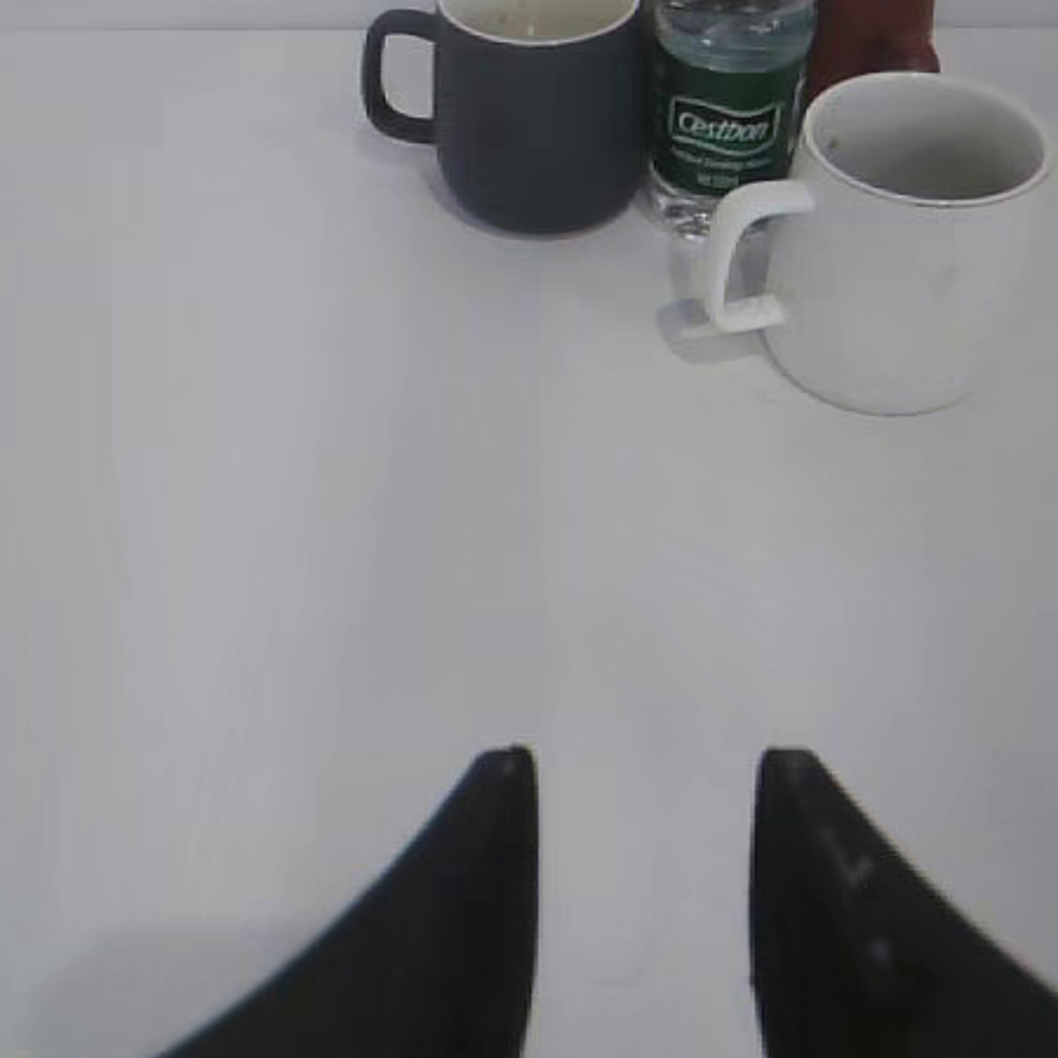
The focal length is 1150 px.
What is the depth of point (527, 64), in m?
0.425
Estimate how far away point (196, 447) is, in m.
0.398
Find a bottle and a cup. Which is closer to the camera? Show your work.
Bottle: pixel (727, 57), depth: about 42.2 cm
Cup: pixel (906, 203), depth: about 35.9 cm
Depths: 35.9 < 42.2
Closer: cup
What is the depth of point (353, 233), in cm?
48.3
